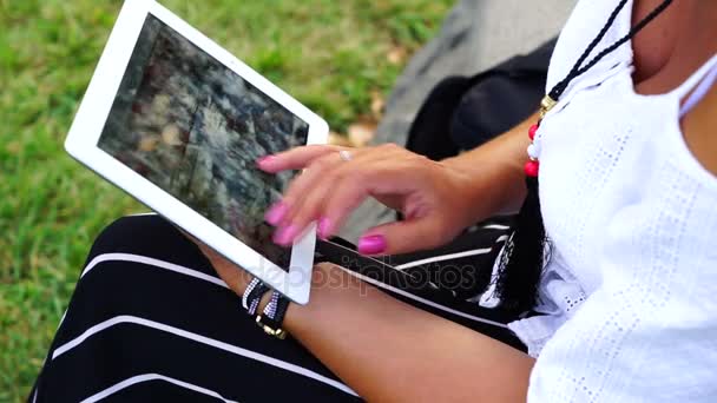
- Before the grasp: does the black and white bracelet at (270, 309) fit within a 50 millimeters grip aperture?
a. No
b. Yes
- b.
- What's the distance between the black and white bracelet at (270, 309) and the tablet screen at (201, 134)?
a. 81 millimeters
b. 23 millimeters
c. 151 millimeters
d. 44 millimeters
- c.
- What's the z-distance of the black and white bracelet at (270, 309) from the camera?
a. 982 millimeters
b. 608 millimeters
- a.
